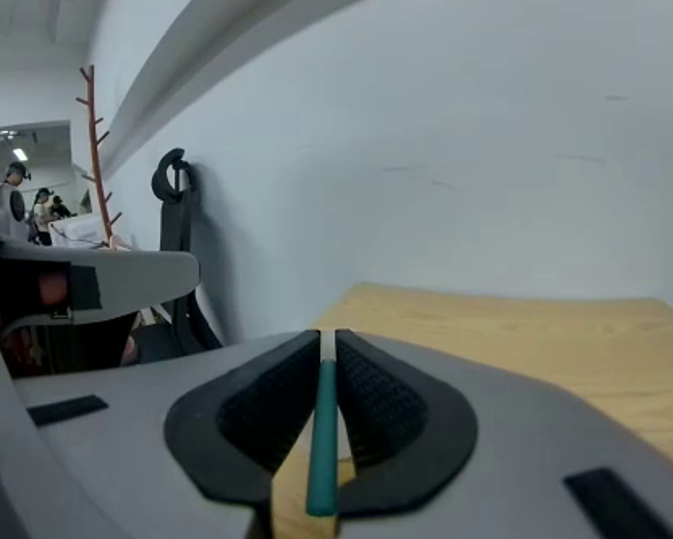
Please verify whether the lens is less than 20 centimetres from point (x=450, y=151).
Nope
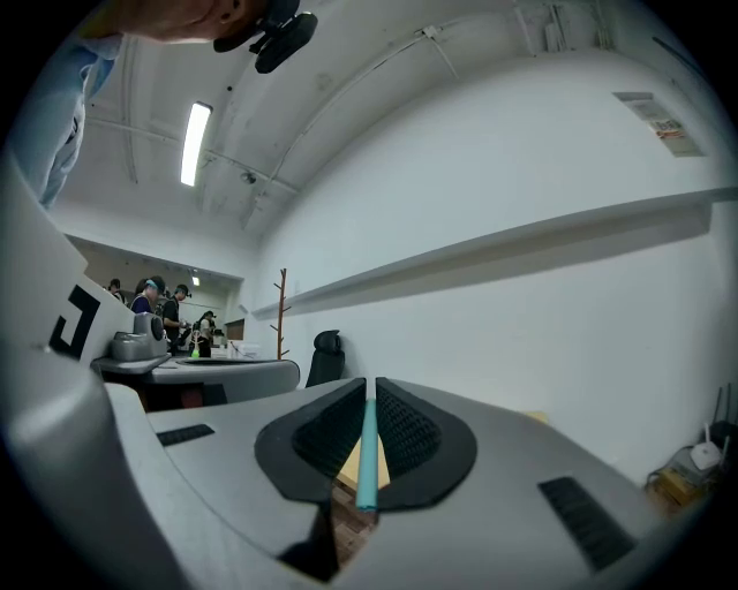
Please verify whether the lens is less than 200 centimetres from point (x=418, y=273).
Yep
